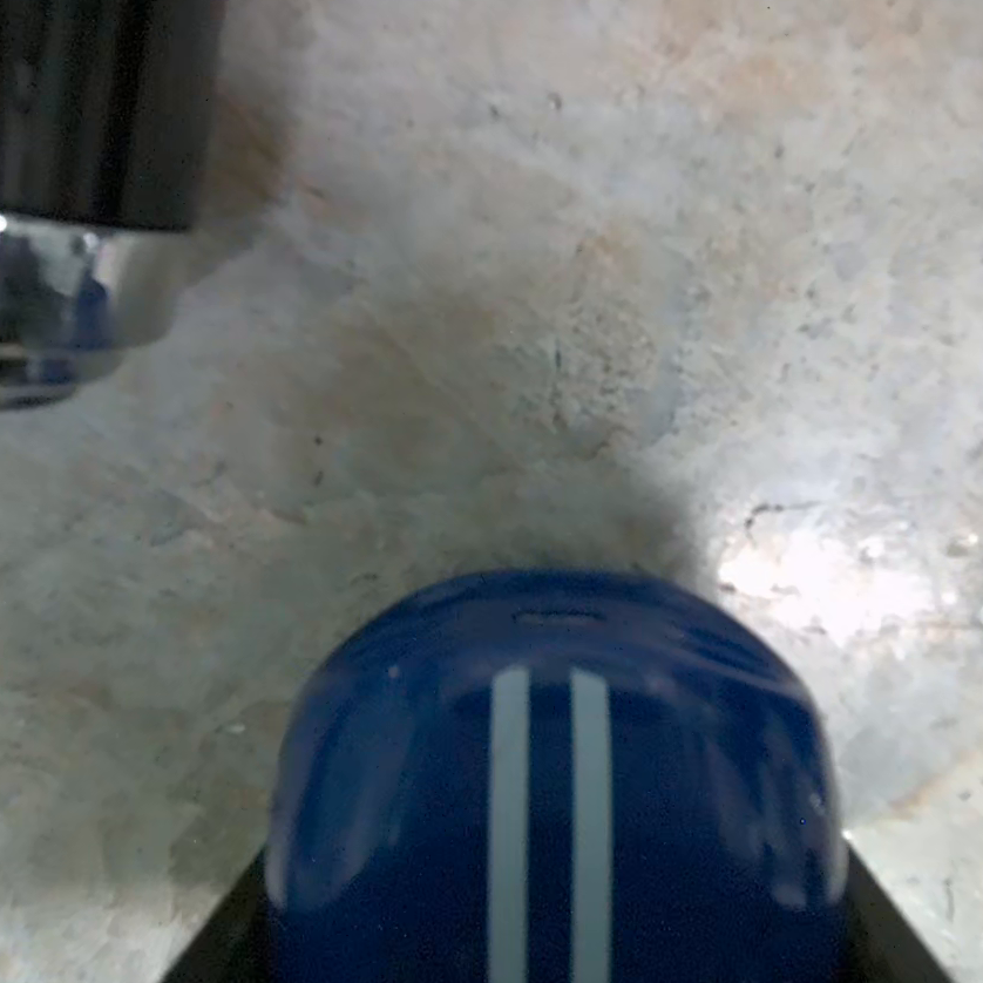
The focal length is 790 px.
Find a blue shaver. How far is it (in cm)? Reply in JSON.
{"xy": [556, 736], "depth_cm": 6.8}
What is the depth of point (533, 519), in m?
0.094
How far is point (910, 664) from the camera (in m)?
0.103
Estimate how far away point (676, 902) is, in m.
0.066
